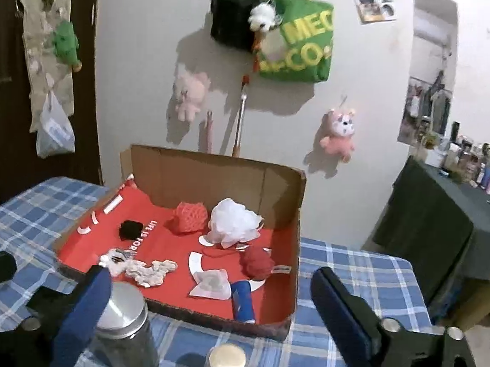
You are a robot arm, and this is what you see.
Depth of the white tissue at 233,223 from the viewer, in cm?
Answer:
The white tissue at 233,223 sits about 45.2cm away.
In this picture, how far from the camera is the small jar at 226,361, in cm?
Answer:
Its depth is about 21.1cm.
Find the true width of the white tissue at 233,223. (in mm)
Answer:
Approximately 90mm.
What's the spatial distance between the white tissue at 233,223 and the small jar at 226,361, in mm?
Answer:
About 265mm apart.
